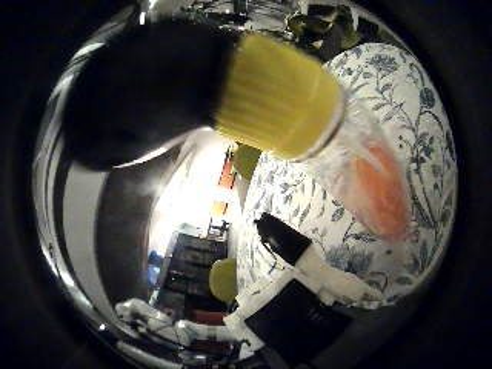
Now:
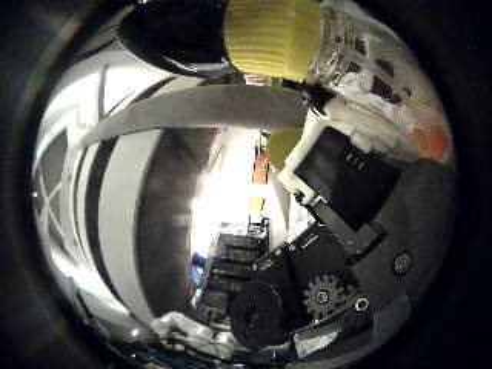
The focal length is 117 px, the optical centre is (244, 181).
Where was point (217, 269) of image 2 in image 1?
[174, 271]
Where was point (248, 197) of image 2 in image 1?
[211, 201]
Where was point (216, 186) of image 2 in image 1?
[180, 185]
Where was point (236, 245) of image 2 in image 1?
[194, 247]
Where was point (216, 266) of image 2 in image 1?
[173, 267]
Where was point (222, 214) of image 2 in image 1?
[183, 215]
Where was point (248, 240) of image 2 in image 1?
[207, 243]
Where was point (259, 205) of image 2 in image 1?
[221, 208]
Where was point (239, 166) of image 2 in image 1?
[207, 168]
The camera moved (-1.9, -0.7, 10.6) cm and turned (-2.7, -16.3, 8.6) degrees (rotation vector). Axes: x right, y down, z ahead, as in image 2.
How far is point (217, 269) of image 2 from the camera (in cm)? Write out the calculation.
In image 1: (174, 271)
Lens distortion: too large to triangulate
Estimated depth: about 310.4 cm
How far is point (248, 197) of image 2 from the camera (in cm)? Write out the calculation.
In image 1: (211, 201)
Lens distortion: small
Corrected for the turn = (211, 201) rotated by (2.7, 16.3, -8.6) degrees = (248, 197)
Disparity in x = 248 - 248 = 0 px, too small to triangulate
Estimated depth: about 478.5 cm
